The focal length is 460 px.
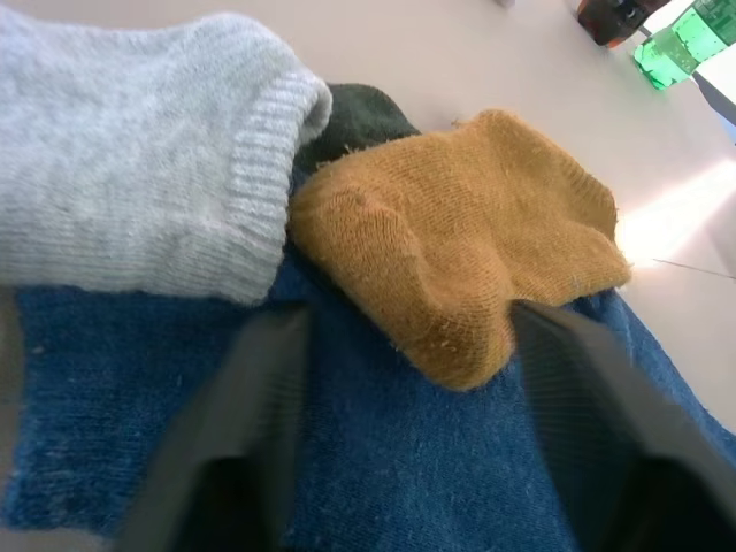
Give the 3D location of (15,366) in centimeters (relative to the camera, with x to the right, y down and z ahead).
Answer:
(-6.2, 1.6, 7.9)

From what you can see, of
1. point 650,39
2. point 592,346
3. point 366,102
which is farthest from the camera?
point 650,39

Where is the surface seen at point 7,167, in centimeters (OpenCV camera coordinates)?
(-5.9, -1.8, 7.3)

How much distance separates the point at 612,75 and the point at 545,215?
0.340m

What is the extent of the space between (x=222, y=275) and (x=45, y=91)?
0.164 feet

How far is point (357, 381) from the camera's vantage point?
0.103 meters

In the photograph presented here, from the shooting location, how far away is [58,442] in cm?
7.2

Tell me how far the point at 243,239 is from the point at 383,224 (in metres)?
0.029

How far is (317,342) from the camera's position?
10.0 cm

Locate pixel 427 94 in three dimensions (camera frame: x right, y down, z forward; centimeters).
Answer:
(2.7, -8.6, 21.4)

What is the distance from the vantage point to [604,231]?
0.202m

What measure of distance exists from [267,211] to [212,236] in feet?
0.041

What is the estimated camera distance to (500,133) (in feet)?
0.590

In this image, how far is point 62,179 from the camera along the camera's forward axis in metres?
0.076

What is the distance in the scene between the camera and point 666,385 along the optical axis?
202 millimetres

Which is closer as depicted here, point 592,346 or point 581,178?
point 592,346

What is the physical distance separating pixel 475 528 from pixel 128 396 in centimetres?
8.3

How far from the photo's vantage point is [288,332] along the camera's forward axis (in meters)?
0.085

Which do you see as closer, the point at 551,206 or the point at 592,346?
the point at 592,346

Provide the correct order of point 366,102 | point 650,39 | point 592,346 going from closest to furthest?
point 592,346 < point 366,102 < point 650,39

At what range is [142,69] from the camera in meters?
0.102

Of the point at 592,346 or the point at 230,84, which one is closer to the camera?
the point at 592,346

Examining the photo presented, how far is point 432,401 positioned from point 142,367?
7.0cm
